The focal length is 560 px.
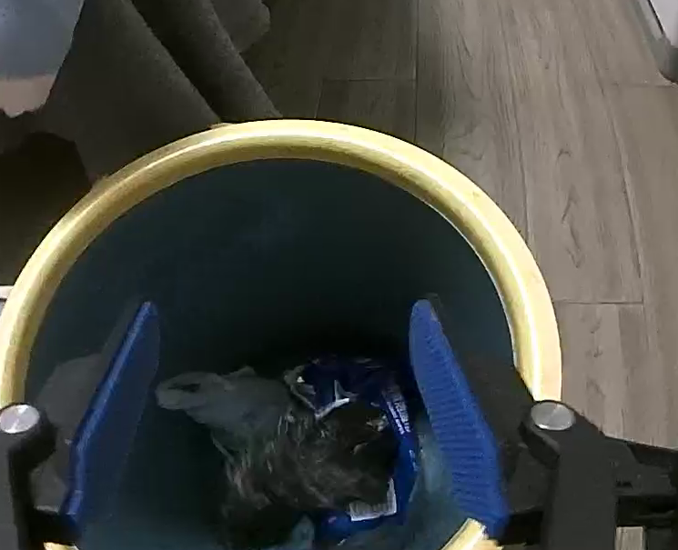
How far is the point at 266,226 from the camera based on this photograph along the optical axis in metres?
0.33

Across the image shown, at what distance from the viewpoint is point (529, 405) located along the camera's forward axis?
0.279 feet

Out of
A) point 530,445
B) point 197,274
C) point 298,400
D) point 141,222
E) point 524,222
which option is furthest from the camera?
point 524,222

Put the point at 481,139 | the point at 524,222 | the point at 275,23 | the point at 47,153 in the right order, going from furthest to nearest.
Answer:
the point at 275,23 > the point at 47,153 > the point at 481,139 > the point at 524,222

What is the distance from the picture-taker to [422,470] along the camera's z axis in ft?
1.36

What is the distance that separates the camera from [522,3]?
719 mm

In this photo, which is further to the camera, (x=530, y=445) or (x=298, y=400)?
(x=298, y=400)

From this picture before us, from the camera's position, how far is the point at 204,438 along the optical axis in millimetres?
412

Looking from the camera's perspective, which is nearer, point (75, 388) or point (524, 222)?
point (75, 388)

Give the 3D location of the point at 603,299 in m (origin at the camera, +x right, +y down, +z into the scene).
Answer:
(0.255, 0.032, 0.499)

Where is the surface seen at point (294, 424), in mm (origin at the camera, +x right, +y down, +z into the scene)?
(-31, 110, 400)

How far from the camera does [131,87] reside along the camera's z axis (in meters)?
0.39

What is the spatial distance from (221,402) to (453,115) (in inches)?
16.69

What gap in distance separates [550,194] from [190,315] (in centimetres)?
39.4

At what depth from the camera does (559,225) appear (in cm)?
54.2

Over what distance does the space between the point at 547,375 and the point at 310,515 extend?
25.6 centimetres

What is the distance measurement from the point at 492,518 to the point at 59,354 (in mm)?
261

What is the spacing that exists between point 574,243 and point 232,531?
40.9cm

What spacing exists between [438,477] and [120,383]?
36.0 cm

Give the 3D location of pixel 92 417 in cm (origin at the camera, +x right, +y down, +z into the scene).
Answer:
(-3.7, 2.4, 7.9)

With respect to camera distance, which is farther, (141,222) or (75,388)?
(141,222)

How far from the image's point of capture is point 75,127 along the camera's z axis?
0.41 metres

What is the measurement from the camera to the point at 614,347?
0.47m
